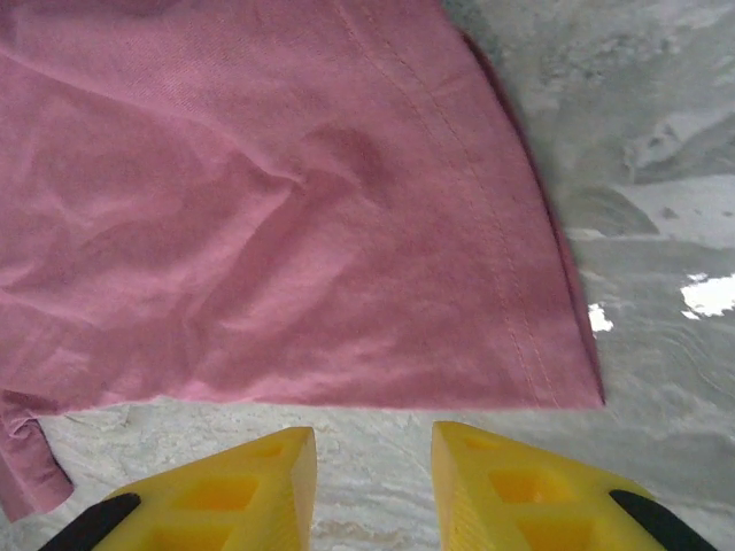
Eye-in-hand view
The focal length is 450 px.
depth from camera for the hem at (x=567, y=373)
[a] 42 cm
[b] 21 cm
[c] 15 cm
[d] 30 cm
c
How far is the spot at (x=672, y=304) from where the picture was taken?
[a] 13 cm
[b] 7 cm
a
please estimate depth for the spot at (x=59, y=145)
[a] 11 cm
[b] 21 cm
b
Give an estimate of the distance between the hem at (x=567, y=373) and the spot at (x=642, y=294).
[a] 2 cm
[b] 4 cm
b
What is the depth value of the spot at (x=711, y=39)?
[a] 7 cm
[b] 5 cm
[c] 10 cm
c
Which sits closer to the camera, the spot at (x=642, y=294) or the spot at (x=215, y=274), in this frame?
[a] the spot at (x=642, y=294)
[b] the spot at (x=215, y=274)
a
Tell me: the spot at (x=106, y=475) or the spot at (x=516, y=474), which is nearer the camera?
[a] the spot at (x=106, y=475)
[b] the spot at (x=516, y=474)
b
